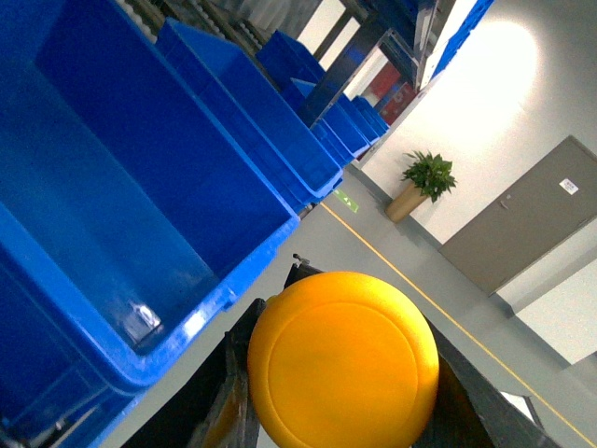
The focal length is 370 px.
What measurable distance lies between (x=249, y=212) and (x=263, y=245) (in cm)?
10.3

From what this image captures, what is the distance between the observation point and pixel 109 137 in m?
0.542

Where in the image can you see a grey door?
(532,219)

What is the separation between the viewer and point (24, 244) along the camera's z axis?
21.1 cm

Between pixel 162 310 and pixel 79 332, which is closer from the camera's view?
pixel 79 332

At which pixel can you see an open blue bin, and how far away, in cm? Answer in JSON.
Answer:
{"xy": [141, 234], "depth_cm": 51.9}

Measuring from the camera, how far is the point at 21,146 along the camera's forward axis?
461 mm

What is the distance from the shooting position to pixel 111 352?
0.206m

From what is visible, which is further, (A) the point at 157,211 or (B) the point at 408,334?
(A) the point at 157,211

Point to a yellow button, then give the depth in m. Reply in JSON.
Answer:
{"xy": [344, 358], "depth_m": 0.070}

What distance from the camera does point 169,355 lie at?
9.06 inches

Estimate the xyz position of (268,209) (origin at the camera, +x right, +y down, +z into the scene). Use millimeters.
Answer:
(-42, -28, 518)

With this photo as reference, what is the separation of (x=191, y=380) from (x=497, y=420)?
0.052 metres

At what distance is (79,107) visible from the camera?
534mm

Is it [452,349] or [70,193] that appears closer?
[452,349]

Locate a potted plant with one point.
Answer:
(428, 172)

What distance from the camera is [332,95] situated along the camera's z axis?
0.984 meters

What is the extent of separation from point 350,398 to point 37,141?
55.8cm

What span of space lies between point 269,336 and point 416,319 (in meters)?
0.029

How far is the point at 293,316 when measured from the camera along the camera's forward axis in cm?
7.2

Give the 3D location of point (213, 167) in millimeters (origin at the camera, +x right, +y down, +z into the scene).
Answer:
(-119, -86, 520)
